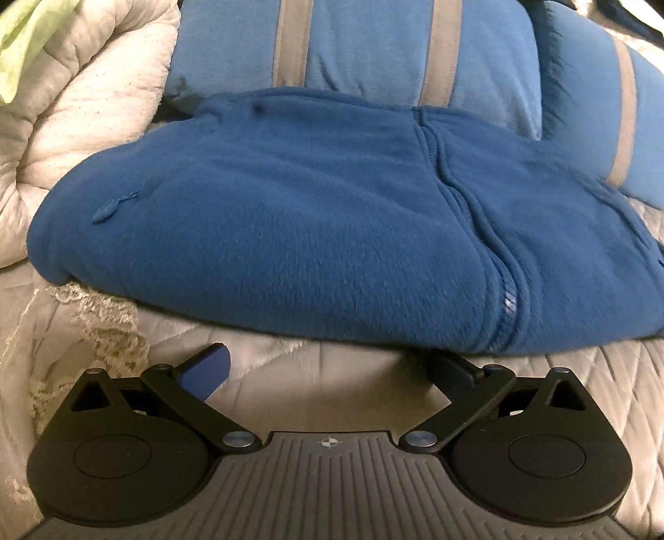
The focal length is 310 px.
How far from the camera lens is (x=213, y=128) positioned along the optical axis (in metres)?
0.23

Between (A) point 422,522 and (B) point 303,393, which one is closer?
(A) point 422,522

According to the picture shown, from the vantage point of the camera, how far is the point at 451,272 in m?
0.12

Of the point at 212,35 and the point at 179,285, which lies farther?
the point at 212,35

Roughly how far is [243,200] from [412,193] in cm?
9.1

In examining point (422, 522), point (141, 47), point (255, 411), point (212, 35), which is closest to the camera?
point (422, 522)

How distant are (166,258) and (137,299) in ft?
0.13

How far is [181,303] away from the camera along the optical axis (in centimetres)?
13.1

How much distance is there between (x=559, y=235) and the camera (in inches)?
5.53

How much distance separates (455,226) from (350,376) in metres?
0.09

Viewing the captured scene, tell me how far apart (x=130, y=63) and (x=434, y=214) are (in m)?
0.36

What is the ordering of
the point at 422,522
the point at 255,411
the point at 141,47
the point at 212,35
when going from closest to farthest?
the point at 422,522 → the point at 255,411 → the point at 141,47 → the point at 212,35

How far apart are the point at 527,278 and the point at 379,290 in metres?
0.07

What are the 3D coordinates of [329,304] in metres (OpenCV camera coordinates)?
(0.000, 0.011, 0.122)

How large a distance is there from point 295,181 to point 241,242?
0.05m

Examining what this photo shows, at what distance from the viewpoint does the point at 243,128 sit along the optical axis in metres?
0.23

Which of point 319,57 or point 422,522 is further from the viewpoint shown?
point 319,57

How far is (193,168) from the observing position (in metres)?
0.14

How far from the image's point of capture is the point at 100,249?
0.12 metres

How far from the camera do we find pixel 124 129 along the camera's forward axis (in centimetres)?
25.1

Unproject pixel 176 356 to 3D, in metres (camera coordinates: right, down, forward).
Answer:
(-0.077, 0.039, 0.137)

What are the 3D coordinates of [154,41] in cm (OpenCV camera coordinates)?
(-21.9, -29.3, 25.1)

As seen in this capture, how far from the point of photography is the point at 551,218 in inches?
6.06
